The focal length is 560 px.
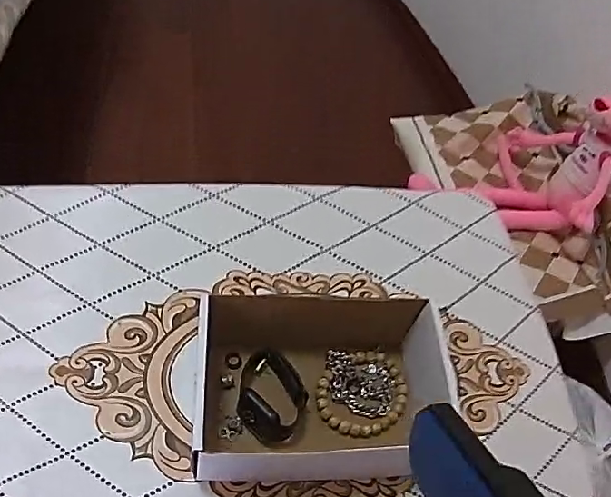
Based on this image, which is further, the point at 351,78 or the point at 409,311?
the point at 351,78

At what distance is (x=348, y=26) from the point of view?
1801 mm

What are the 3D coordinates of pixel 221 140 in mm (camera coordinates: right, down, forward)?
(-196, -259, 1311)

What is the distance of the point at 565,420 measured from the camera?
46.0 cm

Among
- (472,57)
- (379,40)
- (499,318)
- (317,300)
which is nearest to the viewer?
(317,300)

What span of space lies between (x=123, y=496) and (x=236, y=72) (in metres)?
1.341

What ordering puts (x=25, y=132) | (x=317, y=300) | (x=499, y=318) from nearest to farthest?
(x=317, y=300), (x=499, y=318), (x=25, y=132)

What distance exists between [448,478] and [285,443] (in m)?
0.325

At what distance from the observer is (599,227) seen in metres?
0.932

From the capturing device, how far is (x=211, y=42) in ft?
5.263

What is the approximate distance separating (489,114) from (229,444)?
0.903 metres

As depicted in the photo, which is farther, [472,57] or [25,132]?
[472,57]

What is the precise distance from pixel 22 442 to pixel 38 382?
0.177 feet

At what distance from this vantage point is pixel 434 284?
0.534m

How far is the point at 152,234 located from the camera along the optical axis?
1.689 ft

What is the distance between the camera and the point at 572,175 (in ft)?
2.962

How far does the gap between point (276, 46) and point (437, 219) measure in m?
1.211

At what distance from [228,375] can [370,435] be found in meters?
0.123

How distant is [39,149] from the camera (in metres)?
1.193

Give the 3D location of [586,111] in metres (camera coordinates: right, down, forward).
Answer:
(0.551, -0.252, 0.954)

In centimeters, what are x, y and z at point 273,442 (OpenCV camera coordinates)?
(-2.0, 14.6, 40.5)

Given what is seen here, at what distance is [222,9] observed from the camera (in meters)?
1.757

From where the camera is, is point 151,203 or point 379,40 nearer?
point 151,203
